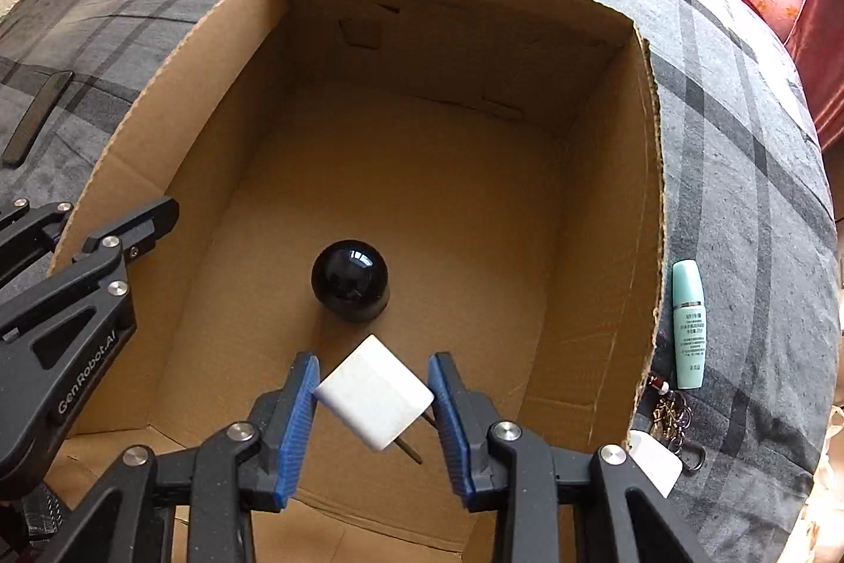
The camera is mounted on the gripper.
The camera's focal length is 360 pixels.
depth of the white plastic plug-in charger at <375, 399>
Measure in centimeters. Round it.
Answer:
Roughly 10 cm.
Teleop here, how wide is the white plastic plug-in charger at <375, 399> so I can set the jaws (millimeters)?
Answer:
28 mm, roughly.
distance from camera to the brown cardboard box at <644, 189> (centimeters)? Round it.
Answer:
Estimated at 11 cm.
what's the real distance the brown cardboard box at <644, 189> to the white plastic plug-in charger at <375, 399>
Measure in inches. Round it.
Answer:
Approximately 5 in.
